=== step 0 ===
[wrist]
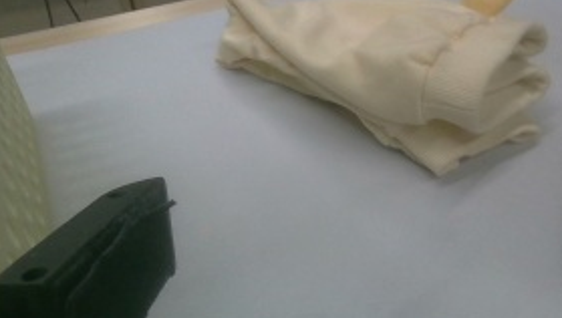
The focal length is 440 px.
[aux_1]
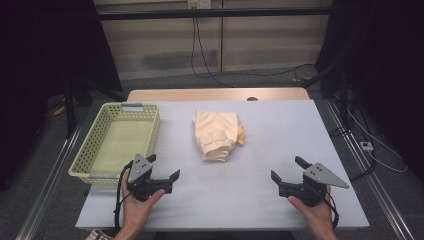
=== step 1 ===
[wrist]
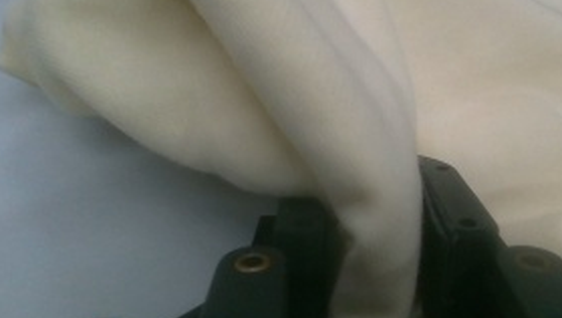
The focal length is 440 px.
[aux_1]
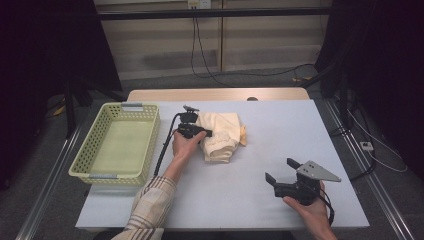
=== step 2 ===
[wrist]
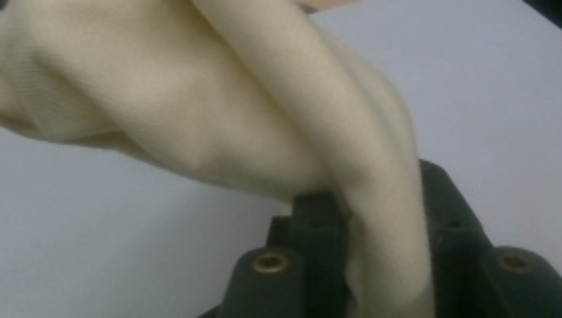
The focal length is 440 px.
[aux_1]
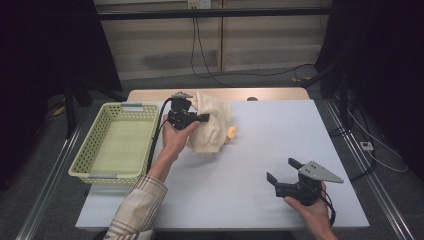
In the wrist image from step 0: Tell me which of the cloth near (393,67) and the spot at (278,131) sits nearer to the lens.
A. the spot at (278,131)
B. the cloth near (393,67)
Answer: B
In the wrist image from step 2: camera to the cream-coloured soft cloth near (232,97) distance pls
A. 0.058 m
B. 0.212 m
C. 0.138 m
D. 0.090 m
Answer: D
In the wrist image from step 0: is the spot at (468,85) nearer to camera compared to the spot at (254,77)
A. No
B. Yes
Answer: B
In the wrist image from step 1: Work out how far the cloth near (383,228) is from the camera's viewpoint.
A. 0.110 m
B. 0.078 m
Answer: B
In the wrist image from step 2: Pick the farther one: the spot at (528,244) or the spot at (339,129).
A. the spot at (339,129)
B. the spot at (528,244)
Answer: B
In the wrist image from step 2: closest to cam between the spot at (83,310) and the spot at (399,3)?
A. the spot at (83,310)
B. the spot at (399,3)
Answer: A
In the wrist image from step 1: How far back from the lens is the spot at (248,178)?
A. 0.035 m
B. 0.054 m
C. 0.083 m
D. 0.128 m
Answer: C
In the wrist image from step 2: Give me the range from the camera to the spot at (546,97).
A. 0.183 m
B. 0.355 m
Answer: B
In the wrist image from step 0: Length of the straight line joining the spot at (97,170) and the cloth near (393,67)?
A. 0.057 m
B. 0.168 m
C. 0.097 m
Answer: B
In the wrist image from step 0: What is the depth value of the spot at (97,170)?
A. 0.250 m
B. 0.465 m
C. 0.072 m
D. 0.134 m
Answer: A
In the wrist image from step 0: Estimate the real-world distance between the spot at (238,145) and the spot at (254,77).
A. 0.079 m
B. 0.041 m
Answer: A
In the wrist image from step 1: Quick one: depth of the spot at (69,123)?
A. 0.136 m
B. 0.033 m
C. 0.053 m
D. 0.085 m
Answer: D
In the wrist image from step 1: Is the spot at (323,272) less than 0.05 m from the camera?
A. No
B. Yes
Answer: A
